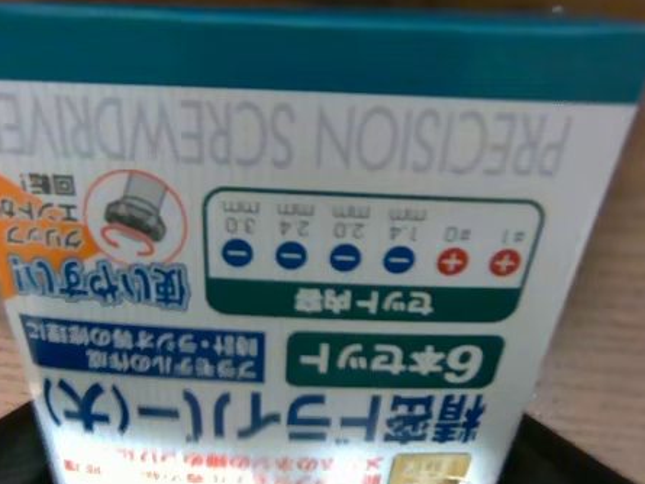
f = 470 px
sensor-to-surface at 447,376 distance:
6 cm.
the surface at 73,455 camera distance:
7 cm.
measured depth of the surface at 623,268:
9 cm.
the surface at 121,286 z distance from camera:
6 cm.
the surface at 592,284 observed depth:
9 cm.
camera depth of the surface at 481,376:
6 cm.
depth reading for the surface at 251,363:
6 cm.
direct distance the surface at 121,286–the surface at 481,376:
5 cm.
